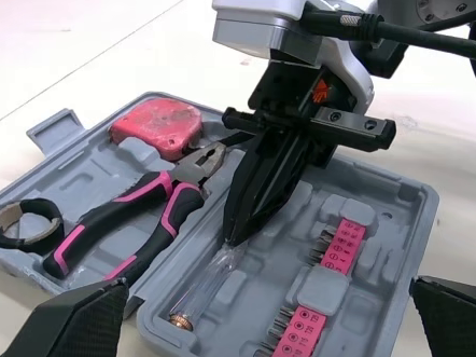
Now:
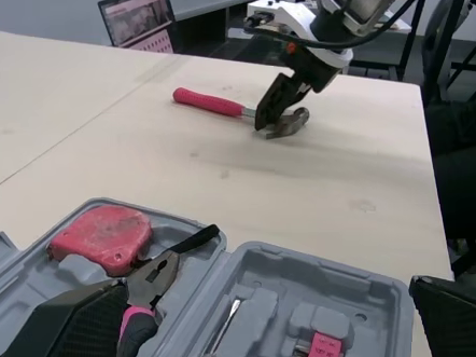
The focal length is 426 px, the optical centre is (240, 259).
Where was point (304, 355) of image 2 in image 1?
[330, 236]
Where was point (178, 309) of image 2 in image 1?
[222, 189]
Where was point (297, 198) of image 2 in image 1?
hidden
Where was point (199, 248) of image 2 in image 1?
[245, 143]
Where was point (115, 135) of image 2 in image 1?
[170, 39]
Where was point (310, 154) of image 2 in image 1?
hidden
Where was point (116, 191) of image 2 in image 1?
[170, 90]
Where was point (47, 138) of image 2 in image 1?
[106, 37]
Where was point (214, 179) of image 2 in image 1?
hidden
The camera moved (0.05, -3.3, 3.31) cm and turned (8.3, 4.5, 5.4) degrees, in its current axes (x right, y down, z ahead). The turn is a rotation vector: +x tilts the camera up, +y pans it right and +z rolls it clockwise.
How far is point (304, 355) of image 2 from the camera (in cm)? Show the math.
In image 1: (330, 236)
Lens distortion: small
Without the rotation = (330, 236) rotated by (-8.3, -4.5, -5.4) degrees = (296, 291)
Disparity in y = 291 − 355 = -64 px
Pixels from centre = 291 − 259 = 32 px
Depth = (focal length × move down − pixels from centre × move ahead) / disparity = (426 × (-3.3) − 32 × 3.31) / (-64) = (-1405.8 − 105.92) / (-64) = -1511.72 / (-64) = 23.6 cm
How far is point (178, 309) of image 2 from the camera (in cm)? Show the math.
In image 1: (222, 189)
Lens distortion: small
Without the rotation = (222, 189) rotated by (-8.3, -4.5, -5.4) degrees = (185, 255)
Disparity in y = 255 − 309 = -54 px
Pixels from centre = 255 − 259 = -4 px
Depth = (focal length × move down − pixels from centre × move ahead) / disparity = (426 × (-3.3) − (-4) × 3.31) / (-54) = (-1405.8 − (-13.24)) / (-54) = -1392.56 / (-54) = 25.8 cm
